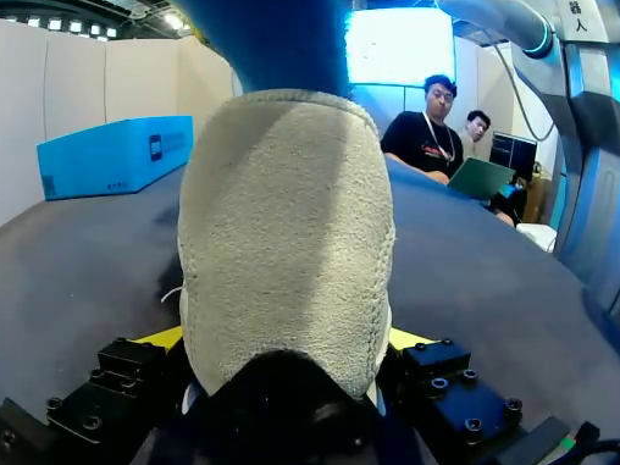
Pixel 330,319 closer than pixel 161,75? Return JSON. -> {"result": true}
Determine the distance from pixel 203,76 to pixel 171,273. Answer in inches. Return JSON. -> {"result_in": 104.6}
Pixel 203,76 and pixel 383,273: which is further from the camera? Return JSON. -> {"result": "pixel 203,76"}
